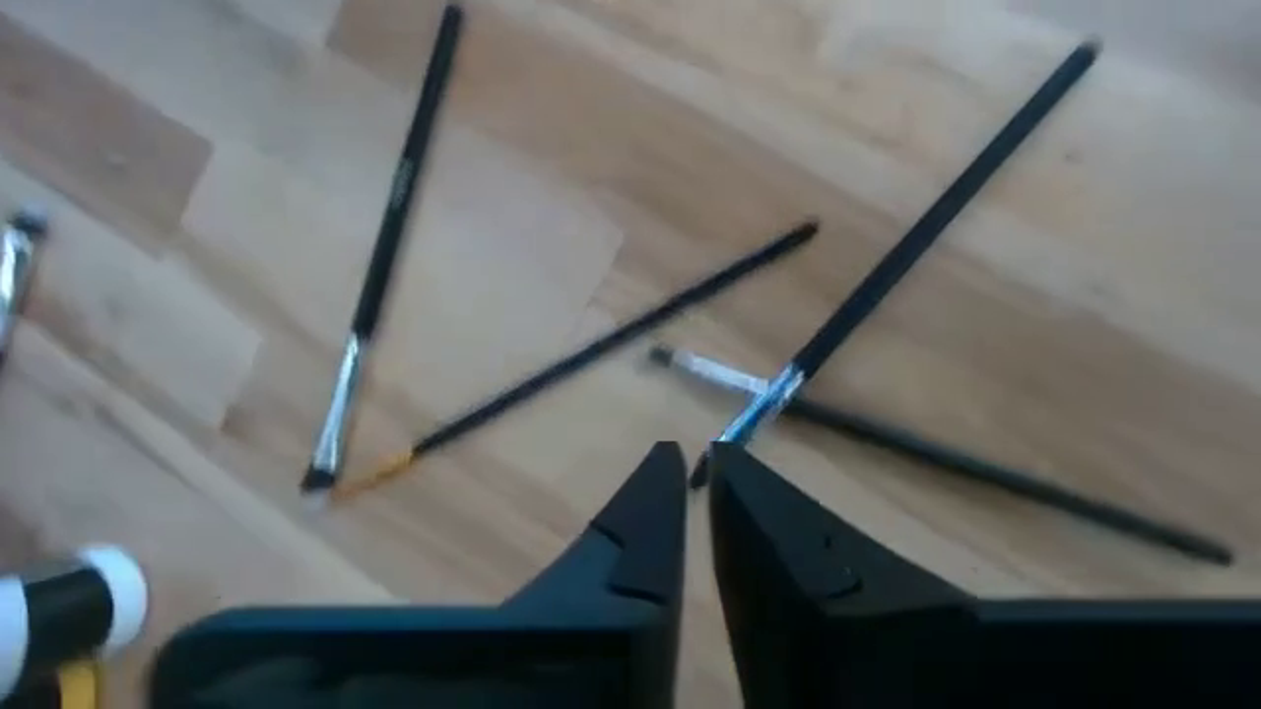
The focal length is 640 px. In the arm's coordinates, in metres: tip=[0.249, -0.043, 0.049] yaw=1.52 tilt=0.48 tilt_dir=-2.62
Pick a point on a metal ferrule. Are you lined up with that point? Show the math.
Metal ferrule: pixel (759, 400)
Where the gripper would land: (744, 434)
Offset right in the picture ≈ 0.005 m
Offset up in the picture ≈ 0.008 m
Picture right, in the arm's axes = (cos(yaw), sin(yaw)) = (cos(1.52), sin(1.52)) = (0.051, 0.999)
Picture up, in the arm's axes = (-sin(yaw), cos(yaw)) = (-0.999, 0.051)
Move = offset right × picture right + offset up × picture up = 0.005 × (0.051, 0.999) + 0.008 × (-0.999, 0.051) = (-0.008, 0.005) m
Goal = tip + move = (0.249, -0.043) + (-0.008, 0.005) = (0.241, -0.038) m
Length of the move = √((-0.008)² + 0.005²) = 0.009 m
Lined up (within 0.02 m)? 0.009 < 0.02, so yes
